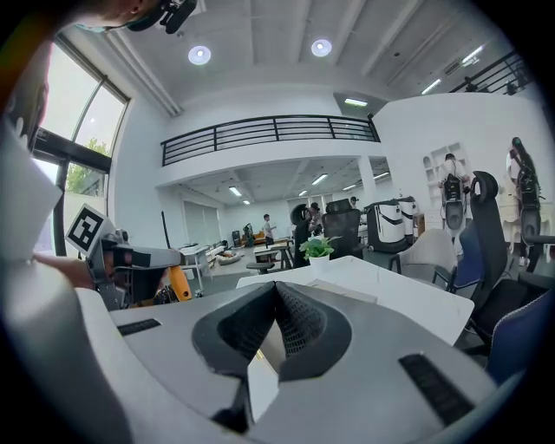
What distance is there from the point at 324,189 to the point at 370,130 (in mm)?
3586

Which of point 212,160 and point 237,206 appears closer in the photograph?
point 212,160

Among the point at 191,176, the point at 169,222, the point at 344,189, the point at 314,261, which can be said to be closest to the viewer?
the point at 314,261

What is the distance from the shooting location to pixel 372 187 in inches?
112.56

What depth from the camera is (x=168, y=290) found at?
1.331 m

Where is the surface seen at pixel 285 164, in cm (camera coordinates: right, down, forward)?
(19.6, -151.5, 344.8)

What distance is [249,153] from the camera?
103.94 inches

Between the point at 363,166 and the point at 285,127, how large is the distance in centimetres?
221.0

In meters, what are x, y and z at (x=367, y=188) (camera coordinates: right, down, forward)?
(2.252, -0.778, 2.915)

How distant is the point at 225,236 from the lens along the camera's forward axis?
6.531m

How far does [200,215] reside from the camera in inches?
195.12

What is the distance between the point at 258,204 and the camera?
6619mm

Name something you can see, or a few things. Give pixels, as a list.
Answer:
- table (408, 303)

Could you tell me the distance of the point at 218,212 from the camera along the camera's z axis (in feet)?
21.326

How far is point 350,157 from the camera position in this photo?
2.940 m

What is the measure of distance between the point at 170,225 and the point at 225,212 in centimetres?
356.7

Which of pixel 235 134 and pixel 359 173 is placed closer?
pixel 235 134

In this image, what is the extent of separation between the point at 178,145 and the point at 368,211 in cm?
493.8
